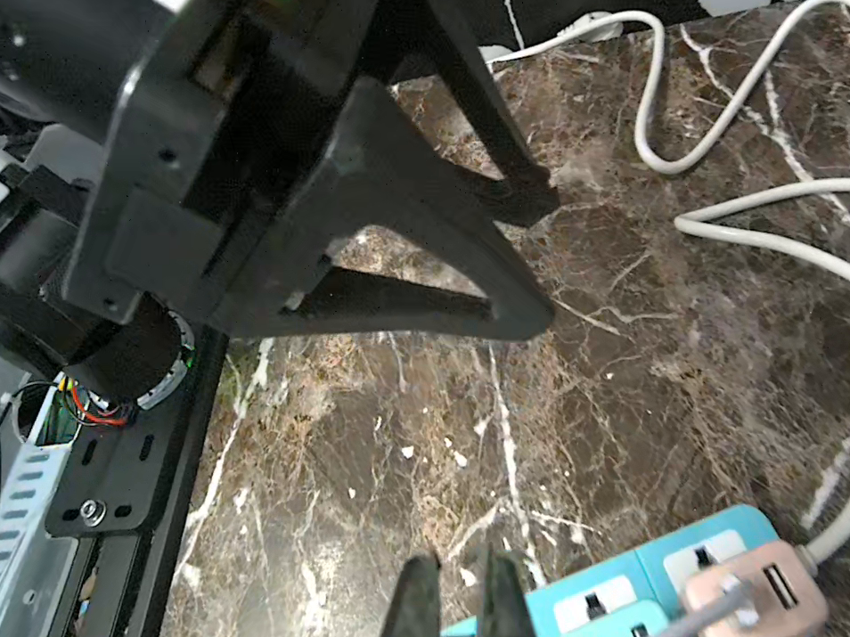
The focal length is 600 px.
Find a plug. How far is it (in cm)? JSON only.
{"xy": [784, 613], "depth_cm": 19.4}
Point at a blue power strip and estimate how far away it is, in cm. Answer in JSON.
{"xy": [624, 579], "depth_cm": 25.0}
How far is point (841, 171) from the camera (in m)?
0.378
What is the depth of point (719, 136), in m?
0.415
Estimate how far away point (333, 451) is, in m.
0.345
